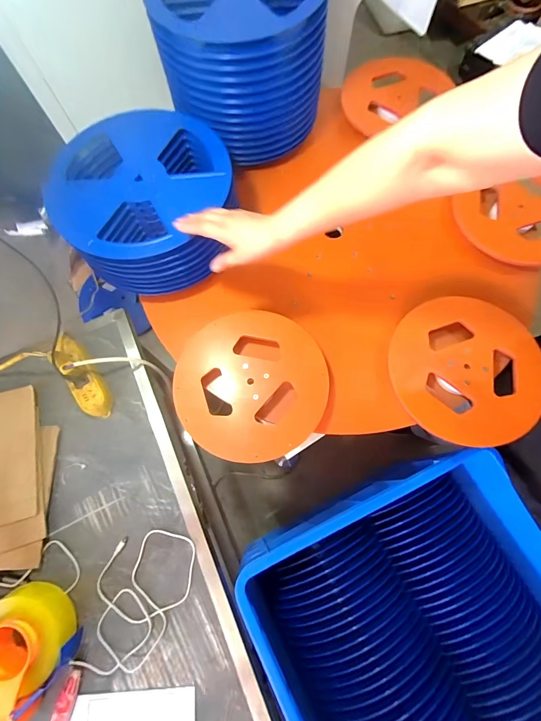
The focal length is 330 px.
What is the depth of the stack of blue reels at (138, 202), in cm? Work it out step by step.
Edges: (42, 201), (233, 201)
Actual size ~ 36.1 cm
Size in the image = 233 - 42 = 191 px
Distance = focal length * actual size / size in the image = 330 * 36.1 / 191 = 62.4 cm
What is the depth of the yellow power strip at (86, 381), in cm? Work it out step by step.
Edges: (61, 337), (107, 417)
Actual size ~ 18.8 cm
Size in the image = sqrt((107 - 61)**2 + (417 - 337)**2) = 92 px
Distance = focal length * actual size / size in the image = 330 * 18.8 / 92 = 67.4 cm
